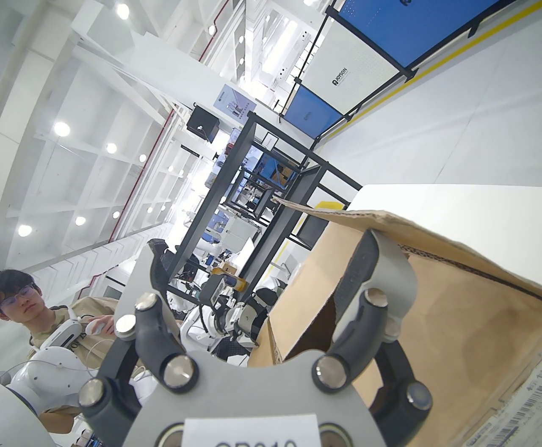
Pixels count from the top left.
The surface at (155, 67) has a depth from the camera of 3.47 metres.
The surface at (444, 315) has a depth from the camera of 0.15 metres.
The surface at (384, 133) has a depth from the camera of 2.14 metres.
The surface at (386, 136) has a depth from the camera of 2.07 metres.
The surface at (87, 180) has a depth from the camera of 4.05 metres.
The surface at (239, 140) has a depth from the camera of 0.78 metres.
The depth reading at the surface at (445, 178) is 1.15 metres.
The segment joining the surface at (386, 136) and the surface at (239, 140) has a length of 1.98 metres.
